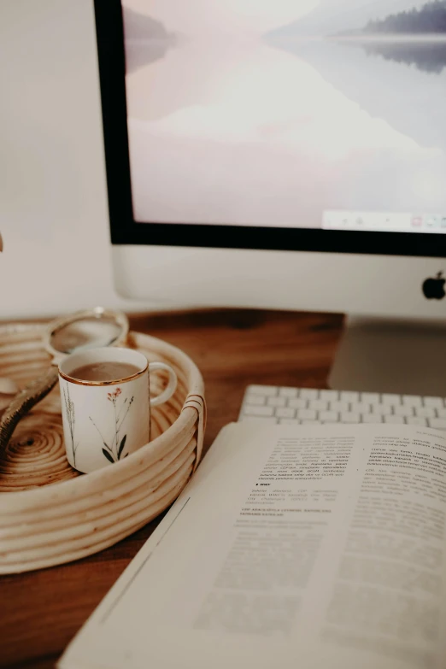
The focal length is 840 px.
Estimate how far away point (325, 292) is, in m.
0.847
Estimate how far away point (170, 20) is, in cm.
75.3
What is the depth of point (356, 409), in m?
0.764
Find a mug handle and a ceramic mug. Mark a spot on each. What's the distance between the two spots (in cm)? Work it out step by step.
Mug handle: pixel (170, 384), depth ≈ 72.2 cm
Ceramic mug: pixel (108, 407), depth ≈ 64.7 cm
Gap across the image ≈ 4.6 cm
Depth gap = 72.2 − 64.7 = 7.5 cm
Total distance = √(gap across the image² + depth gap²) = √(4.6² + 7.5²) = 8.8 cm
